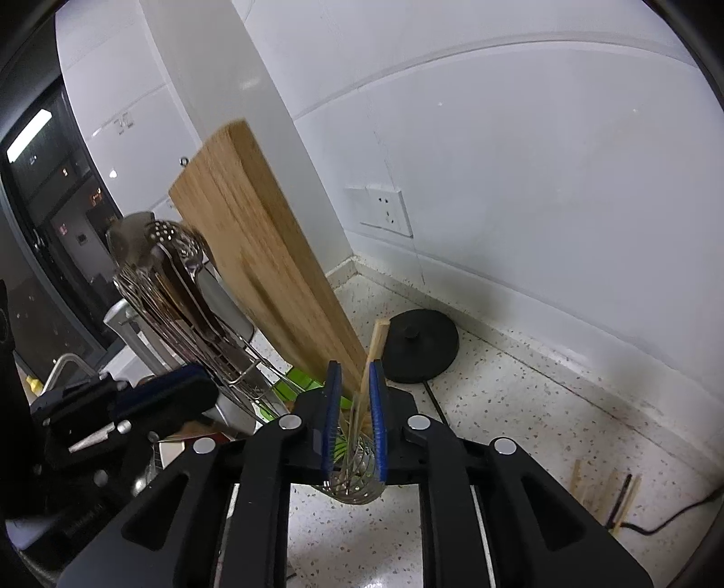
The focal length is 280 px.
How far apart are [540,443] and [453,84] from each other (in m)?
0.44

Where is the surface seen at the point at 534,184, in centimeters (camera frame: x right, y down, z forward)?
(17.6, -11.8, 21.7)

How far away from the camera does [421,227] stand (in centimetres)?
42.7

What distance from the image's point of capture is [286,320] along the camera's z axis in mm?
282

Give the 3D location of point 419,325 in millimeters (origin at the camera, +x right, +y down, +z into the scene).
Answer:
(114, 42, 500)

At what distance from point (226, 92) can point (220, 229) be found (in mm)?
425

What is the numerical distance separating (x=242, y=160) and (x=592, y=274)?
32.6 centimetres

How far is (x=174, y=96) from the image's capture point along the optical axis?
0.42 meters

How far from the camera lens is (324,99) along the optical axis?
0.38 metres

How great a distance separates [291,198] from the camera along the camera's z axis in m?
0.58

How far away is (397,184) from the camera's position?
401mm

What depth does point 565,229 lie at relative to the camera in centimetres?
21.6

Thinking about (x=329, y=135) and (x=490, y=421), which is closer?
(x=490, y=421)

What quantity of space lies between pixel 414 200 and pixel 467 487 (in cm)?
40.2

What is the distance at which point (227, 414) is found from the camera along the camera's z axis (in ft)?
0.69

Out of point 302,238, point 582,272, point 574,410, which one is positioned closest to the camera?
point 302,238

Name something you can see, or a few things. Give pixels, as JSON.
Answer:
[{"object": "chopsticks", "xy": [373, 351]}, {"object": "wire holder", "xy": [358, 480]}]

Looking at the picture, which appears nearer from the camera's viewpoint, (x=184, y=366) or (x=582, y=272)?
(x=184, y=366)
